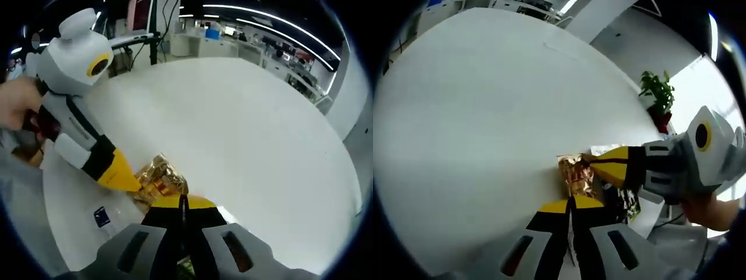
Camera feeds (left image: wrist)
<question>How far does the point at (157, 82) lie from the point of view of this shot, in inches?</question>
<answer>Approx. 12.2 in</answer>
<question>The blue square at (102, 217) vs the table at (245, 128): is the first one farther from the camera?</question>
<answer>No</answer>
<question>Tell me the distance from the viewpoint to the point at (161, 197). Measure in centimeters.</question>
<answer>Approx. 12.8 cm</answer>
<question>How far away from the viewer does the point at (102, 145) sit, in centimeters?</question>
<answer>Approx. 9.1 cm</answer>
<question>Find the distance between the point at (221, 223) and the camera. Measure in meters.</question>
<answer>Approx. 0.062 m</answer>
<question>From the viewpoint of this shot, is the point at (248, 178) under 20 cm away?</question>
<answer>Yes</answer>
